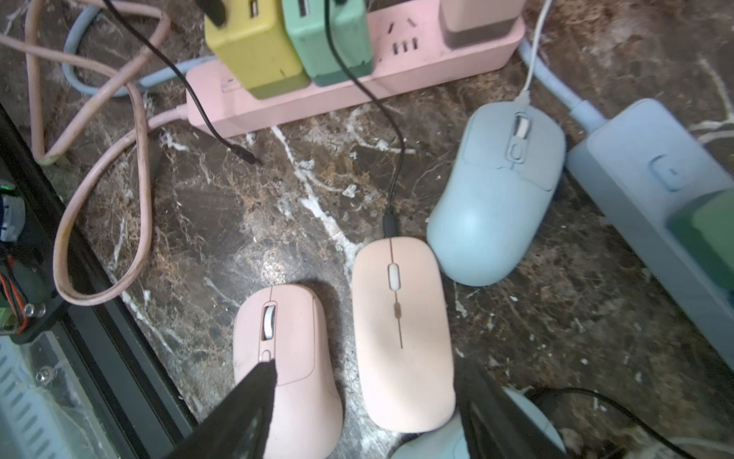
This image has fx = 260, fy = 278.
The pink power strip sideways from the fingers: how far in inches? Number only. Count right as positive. +1.2
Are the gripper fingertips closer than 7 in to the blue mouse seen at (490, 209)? yes
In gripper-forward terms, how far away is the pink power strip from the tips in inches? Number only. 5.0
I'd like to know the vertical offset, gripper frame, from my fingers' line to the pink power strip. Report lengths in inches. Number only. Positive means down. -4.0
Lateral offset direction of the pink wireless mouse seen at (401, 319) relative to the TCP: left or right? right
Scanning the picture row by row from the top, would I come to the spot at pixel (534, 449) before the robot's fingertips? no
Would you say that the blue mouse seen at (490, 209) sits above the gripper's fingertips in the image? yes
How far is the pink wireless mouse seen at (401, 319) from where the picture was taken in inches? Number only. 5.9
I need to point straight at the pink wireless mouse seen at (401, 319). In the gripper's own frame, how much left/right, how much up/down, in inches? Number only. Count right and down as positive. +0.8, +1.0
